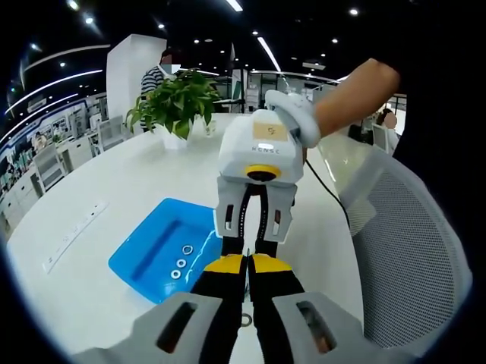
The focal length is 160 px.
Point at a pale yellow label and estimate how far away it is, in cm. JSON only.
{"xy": [270, 132], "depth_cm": 11.0}
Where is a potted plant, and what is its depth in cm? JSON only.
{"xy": [171, 106], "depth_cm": 48.7}
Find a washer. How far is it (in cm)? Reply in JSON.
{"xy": [176, 273], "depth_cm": 19.3}
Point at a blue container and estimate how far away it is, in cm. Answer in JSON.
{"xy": [144, 261], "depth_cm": 19.8}
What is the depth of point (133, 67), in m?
1.813
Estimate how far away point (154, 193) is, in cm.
36.5
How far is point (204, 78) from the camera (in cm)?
53.9
